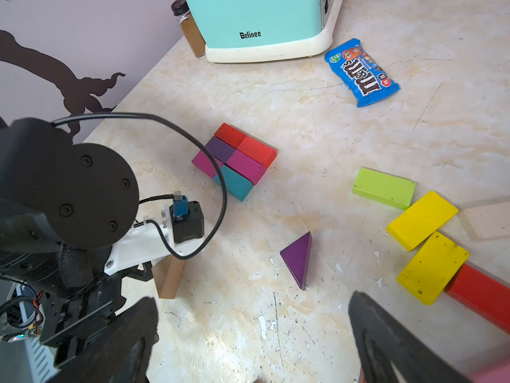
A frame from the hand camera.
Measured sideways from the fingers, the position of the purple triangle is 49mm right.
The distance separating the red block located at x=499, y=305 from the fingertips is 230mm.
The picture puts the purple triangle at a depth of 235mm.
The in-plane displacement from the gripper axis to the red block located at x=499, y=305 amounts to 208mm right and 78mm down.
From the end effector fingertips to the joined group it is 265mm.
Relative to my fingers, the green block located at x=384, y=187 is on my right.
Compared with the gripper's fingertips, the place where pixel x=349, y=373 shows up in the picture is lower.
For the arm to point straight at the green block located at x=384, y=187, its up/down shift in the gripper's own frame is 28mm down.
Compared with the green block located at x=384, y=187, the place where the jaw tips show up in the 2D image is lower.
